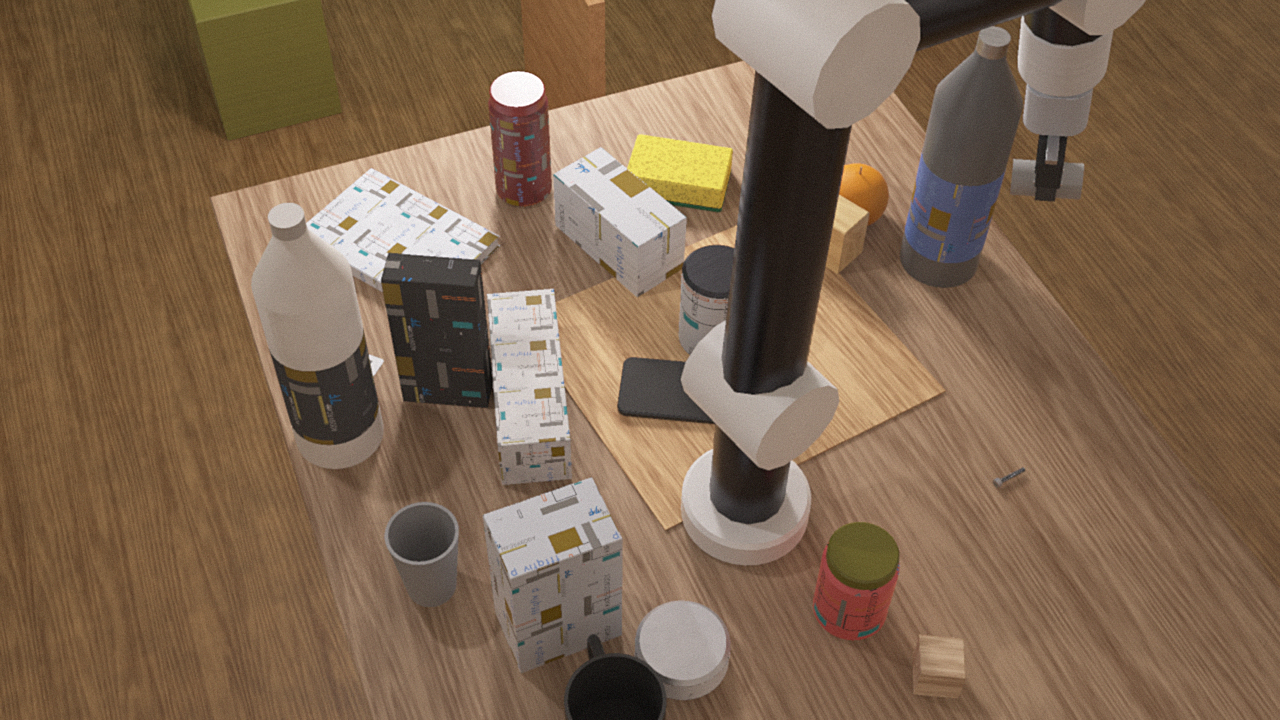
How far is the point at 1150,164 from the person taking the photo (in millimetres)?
3076

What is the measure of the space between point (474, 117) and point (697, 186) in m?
1.58

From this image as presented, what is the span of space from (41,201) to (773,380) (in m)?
2.24

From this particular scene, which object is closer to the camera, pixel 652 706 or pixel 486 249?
pixel 652 706

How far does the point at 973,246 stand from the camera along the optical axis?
1.56 m

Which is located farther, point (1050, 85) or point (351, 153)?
point (351, 153)

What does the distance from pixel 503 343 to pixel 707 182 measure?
1.132 ft

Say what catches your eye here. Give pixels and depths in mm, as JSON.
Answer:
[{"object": "box", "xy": [555, 573], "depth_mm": 1197}]

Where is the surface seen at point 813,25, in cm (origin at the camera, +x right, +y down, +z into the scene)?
(10.9, -21.1, 91.3)

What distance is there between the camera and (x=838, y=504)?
1.42m

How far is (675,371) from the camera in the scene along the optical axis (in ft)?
4.96

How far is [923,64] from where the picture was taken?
327.4 centimetres

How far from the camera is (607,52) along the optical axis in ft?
10.78

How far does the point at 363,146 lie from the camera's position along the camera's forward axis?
10.101ft

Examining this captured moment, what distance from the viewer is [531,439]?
1381mm

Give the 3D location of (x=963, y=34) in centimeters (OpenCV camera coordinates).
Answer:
(23.0, -23.1, 103.1)

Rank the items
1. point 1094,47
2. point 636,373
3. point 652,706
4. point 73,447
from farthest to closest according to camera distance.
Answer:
point 73,447
point 636,373
point 652,706
point 1094,47

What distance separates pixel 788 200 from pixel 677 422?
0.48m
